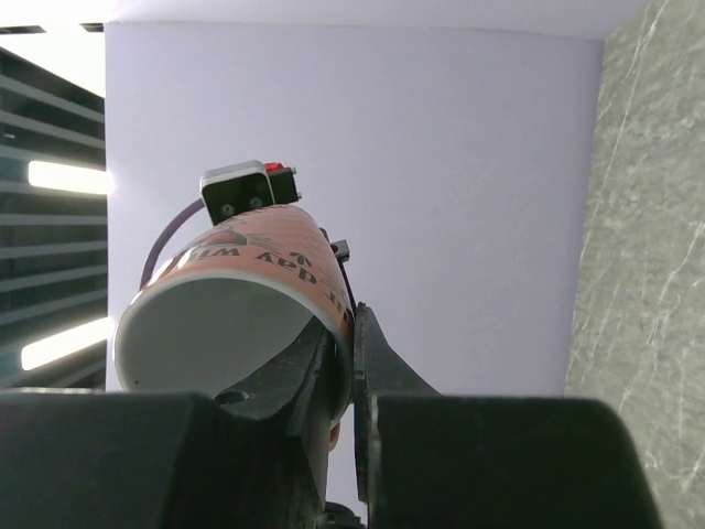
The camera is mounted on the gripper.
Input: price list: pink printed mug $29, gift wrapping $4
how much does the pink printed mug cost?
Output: the pink printed mug costs $29.
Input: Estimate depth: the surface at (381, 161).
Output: about 76.8 cm
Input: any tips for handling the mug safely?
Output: hold it firmly but don't squeeze hard
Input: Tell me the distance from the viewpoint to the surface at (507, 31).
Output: about 73.1 cm
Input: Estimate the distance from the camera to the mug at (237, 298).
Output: about 15.8 cm
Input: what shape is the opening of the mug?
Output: the opening is round.
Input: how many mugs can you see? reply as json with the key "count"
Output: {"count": 1}
